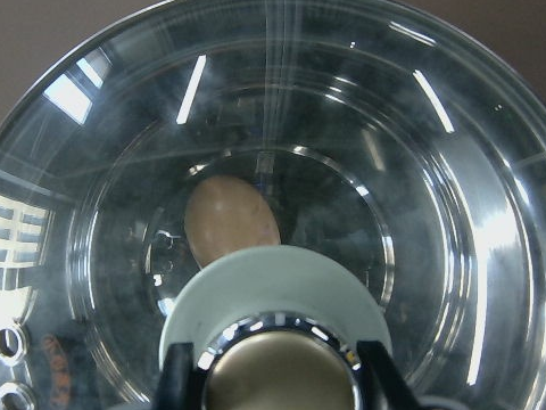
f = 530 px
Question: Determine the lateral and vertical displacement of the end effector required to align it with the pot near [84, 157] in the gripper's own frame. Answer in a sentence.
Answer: Aligning the claw with the pot near [84, 157] in the gripper frame takes 2.9 inches left and 2.4 inches up.

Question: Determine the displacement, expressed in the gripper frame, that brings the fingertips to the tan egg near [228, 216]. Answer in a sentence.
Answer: Measured from the fingertips in the gripper frame, the tan egg near [228, 216] lies 0.6 inches left, 1.3 inches up and 3.6 inches forward.

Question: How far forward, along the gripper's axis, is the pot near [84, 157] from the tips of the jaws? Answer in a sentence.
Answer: Measured along the approach axis, the fingertips are short of the pot near [84, 157] by 2.5 inches.

